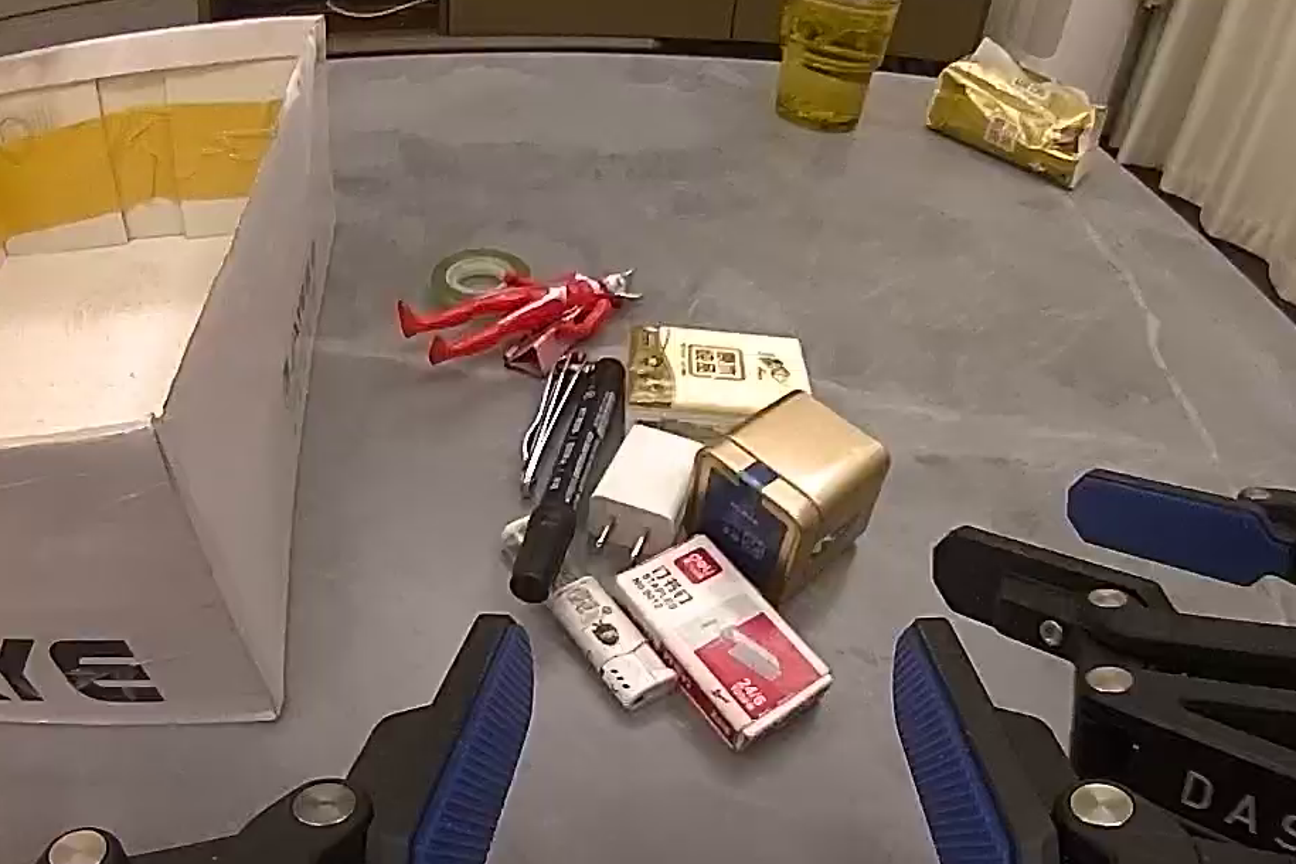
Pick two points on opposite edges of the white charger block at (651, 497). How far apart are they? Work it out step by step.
True span ≈ 3.2 cm
Endpoints: (597, 487), (686, 504)
Span in pixels = √((686 − 597)² + (504 − 487)²) = 91 px
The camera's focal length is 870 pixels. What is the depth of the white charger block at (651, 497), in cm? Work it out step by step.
Distance from the camera = focal length × true span ÷ span in pixels = 870 × 3.2 ÷ 91 = 30.6 cm
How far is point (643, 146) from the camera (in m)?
0.573
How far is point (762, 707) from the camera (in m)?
0.253
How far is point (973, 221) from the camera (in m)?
0.564
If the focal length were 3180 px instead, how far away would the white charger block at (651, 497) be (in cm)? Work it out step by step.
Distance from the camera = focal length × true span ÷ span in pixels = 3180 × 3.2 ÷ 91 = 111.8 cm
